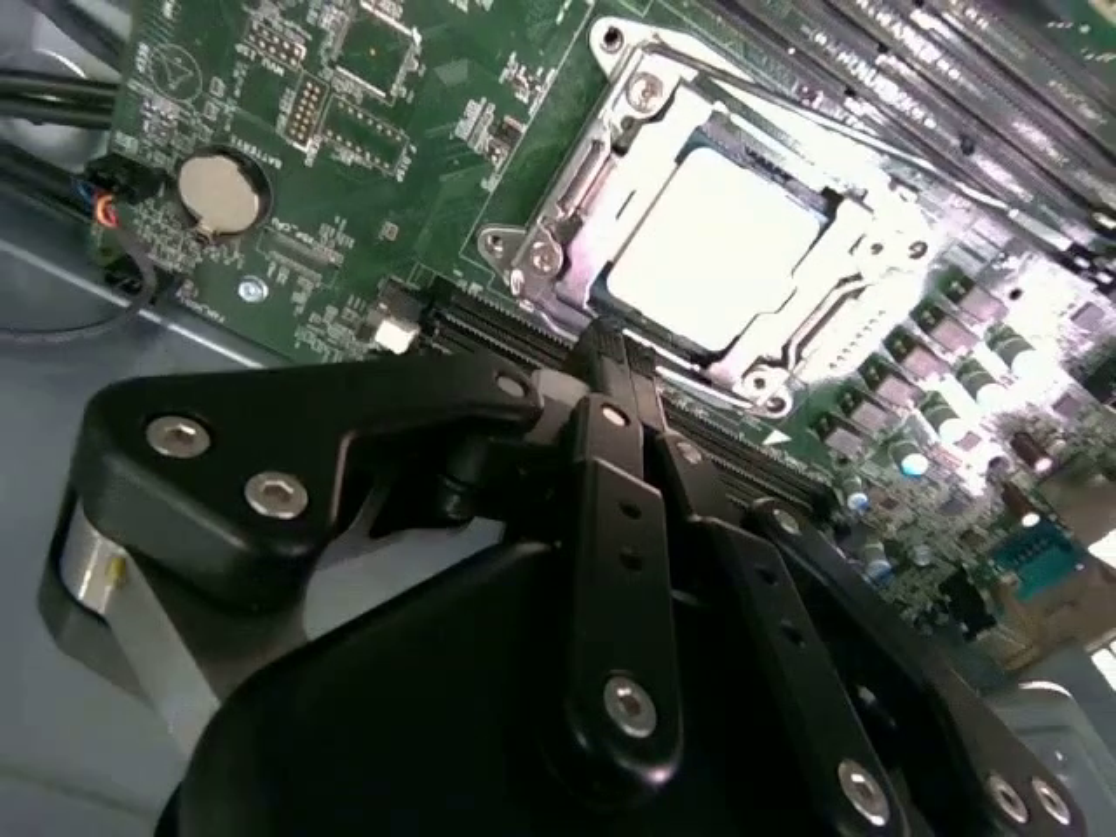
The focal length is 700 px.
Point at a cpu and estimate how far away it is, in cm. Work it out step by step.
Pixel: (724, 244)
Edges: (669, 328), (760, 177)
Size in pixels = √((760 - 669)² + (328 - 177)²) = 176 px
Physical size ≈ 4.3 cm
Distance from the camera = focal length × physical size / size in pixels = 700 × 4.3 / 176 = 17.1 cm
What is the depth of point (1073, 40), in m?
0.149
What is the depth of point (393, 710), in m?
0.060
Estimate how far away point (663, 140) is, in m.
0.159
